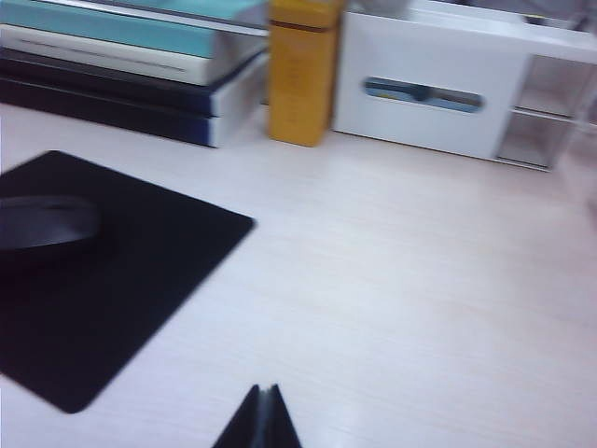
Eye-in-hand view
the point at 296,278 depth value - 29.2 centimetres.
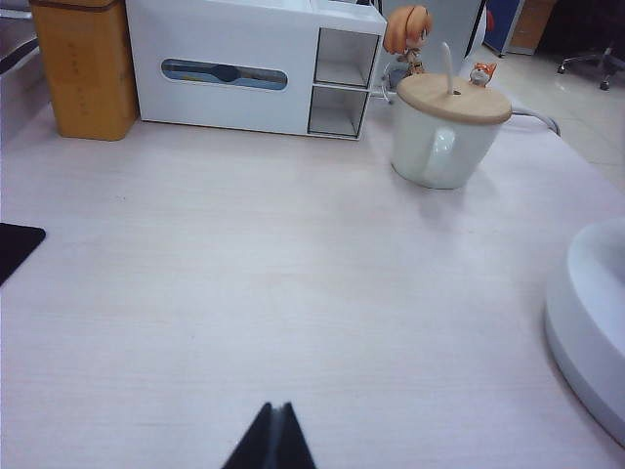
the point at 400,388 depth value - 24.7 centimetres.
